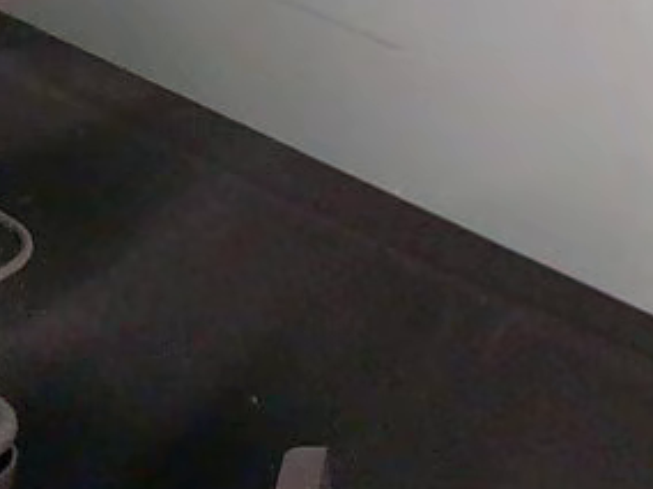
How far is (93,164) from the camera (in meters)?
0.41

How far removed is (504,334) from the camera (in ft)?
1.22

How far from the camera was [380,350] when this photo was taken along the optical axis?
34.7 centimetres

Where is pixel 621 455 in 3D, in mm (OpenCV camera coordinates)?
(109, 78, 333)

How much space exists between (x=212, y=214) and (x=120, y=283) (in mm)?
62

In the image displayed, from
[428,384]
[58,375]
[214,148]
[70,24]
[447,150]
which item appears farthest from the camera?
[70,24]

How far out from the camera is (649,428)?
1.143 ft

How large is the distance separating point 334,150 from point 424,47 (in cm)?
13.3

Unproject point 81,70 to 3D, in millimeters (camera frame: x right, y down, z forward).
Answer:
(-121, -88, 465)

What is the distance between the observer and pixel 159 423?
29.6 cm

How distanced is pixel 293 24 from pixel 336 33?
40 millimetres

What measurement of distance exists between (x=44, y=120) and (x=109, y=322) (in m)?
0.14

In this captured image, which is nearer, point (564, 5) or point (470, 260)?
point (470, 260)

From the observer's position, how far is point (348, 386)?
0.33 m

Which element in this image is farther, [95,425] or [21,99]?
[21,99]

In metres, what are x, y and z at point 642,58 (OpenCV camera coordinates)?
(0.239, -0.140, 0.652)

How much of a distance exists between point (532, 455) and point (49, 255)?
0.19m

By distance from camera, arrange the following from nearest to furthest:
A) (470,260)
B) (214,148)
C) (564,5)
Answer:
1. (470,260)
2. (214,148)
3. (564,5)

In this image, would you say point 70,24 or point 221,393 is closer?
point 221,393

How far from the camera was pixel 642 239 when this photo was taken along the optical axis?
72.1cm

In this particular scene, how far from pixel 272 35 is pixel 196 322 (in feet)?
1.60

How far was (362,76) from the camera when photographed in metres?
0.76

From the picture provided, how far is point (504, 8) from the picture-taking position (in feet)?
2.23
